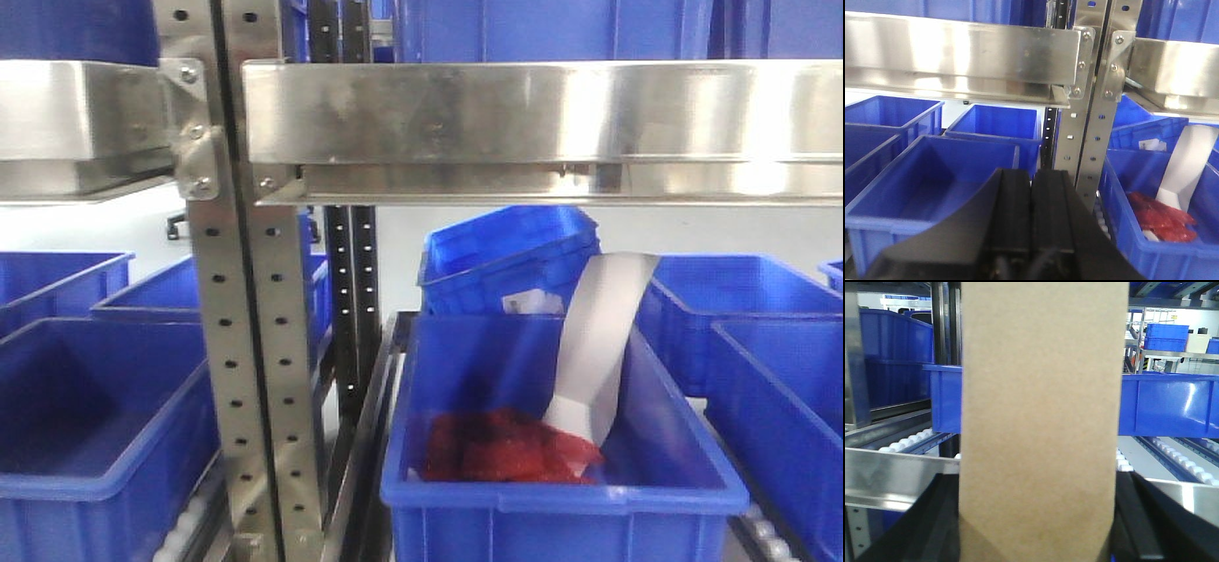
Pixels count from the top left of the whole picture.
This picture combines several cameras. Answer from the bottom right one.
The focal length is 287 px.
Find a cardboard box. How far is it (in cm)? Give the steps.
Location: (1040, 416)
Edge pixels: (962, 421), (1118, 422)
Size in the image = √((1118 - 962)² + (422 - 421)²) = 156 px
True size ≈ 4.6 cm
Depth = focal length × true size / size in the image = 287 × 4.6 / 156 = 8.5 cm
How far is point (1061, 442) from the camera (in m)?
0.084
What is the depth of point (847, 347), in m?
0.589
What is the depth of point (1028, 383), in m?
0.082
